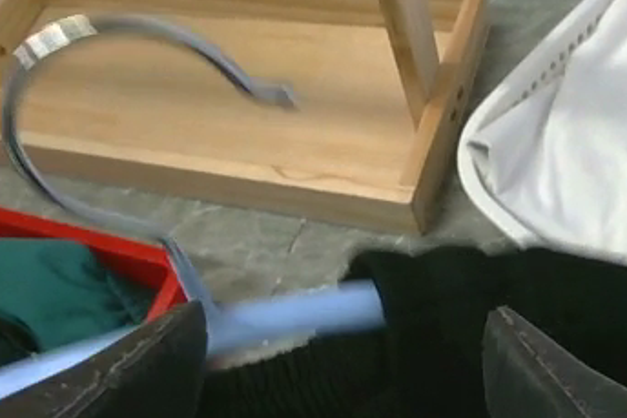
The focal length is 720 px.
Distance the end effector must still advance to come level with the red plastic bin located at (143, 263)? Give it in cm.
25.6 centimetres.
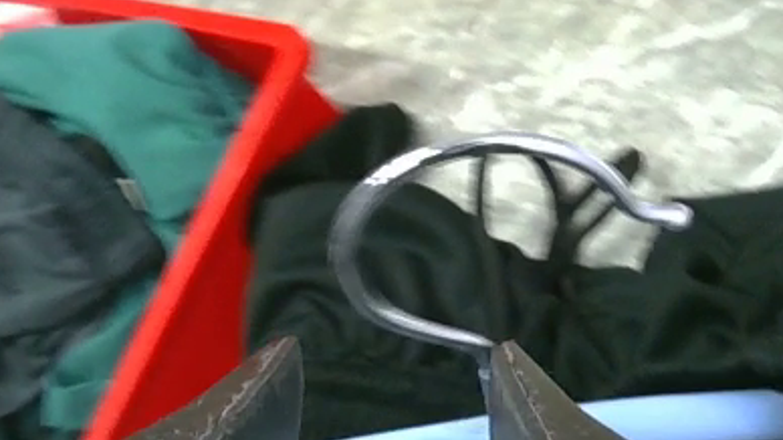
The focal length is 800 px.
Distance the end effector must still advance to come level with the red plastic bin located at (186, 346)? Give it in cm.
13.9 centimetres.
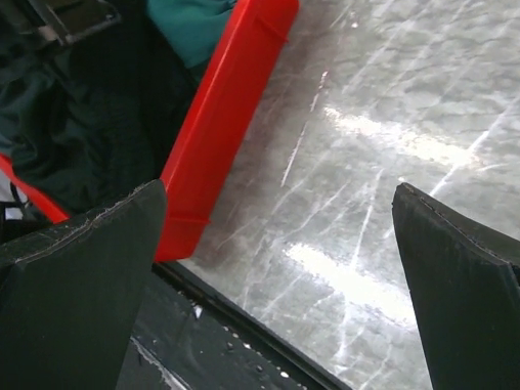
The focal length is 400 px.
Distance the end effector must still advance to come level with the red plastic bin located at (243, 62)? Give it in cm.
17.5 centimetres.
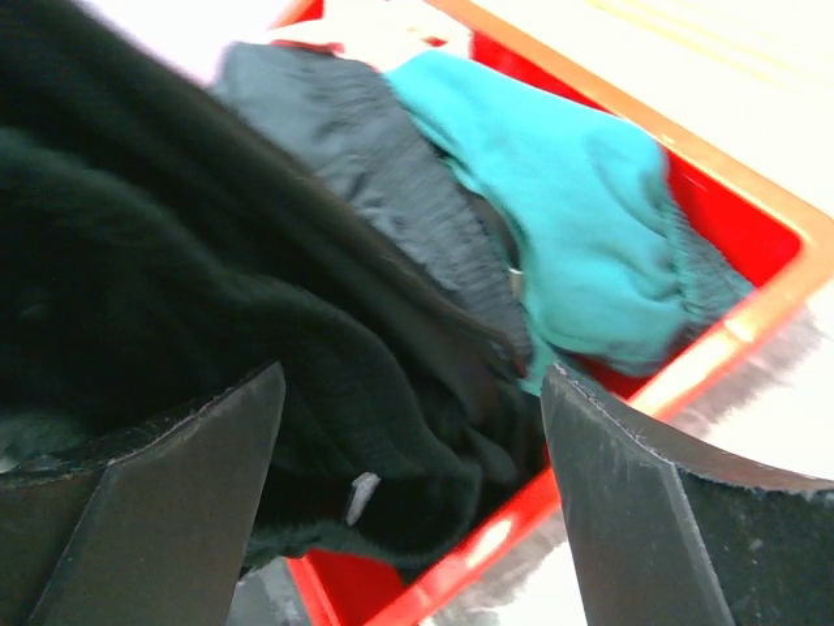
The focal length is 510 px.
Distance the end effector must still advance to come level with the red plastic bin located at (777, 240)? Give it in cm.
8.3 centimetres.
